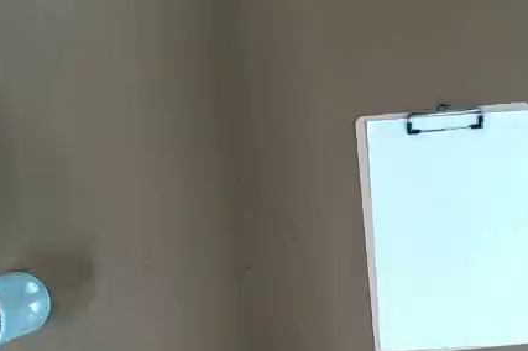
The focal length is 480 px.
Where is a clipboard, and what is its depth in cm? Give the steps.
Position in the image: (449, 174)
Edge pixels: (443, 105), (463, 349)
Size in the image = sqrt((463 - 443)**2 + (349 - 105)**2) = 245 px
Actual size ~ 31.6 cm
Depth = focal length * actual size / size in the image = 480 * 31.6 / 245 = 61.9 cm
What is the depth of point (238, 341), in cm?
62.3
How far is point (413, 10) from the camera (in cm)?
59.8
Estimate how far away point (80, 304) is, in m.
0.620
